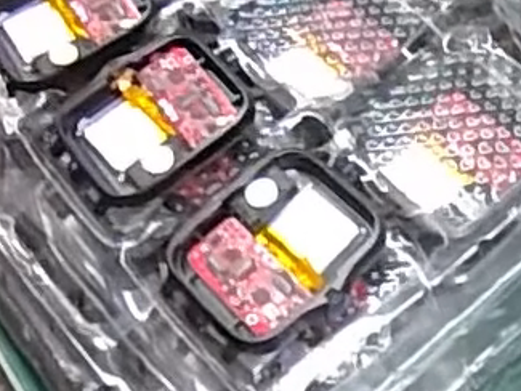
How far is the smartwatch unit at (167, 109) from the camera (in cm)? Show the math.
Endpoints: (86, 173), (220, 66)
True span ≈ 4.3 cm
Apparent span = √((220 − 86)² + (173 − 66)²) = 171 px
Focal length ≈ 930 px
Distance from the camera = focal length × true span / apparent span = 930 × 4.3 / 171 = 23.4 cm
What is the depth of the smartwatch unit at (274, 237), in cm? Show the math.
Endpoints: (202, 310), (344, 190)
True span ≈ 4.3 cm
Apparent span = √((344 − 202)² + (310 − 190)²) = 186 px
Distance from the camera = focal length × true span / apparent span = 930 × 4.3 / 186 = 21.5 cm
